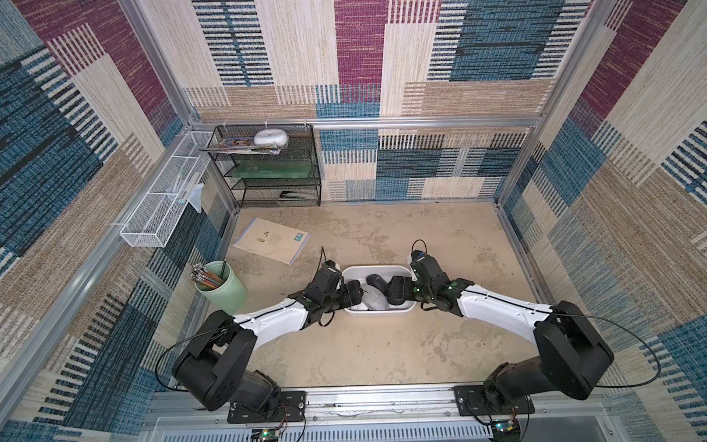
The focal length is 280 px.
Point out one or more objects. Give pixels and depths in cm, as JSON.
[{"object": "beige booklet", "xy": [276, 242], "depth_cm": 109.7}]
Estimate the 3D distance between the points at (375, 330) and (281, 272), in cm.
39.9
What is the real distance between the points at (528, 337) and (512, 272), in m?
0.575
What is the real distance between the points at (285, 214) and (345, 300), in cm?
54.6
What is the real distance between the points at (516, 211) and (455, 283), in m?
0.685
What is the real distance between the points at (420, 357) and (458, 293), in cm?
32.1
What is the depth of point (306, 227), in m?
1.150
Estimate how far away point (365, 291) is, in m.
0.889
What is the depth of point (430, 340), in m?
0.861
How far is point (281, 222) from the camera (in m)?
1.164
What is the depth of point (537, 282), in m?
1.031
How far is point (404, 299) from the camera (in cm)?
79.0
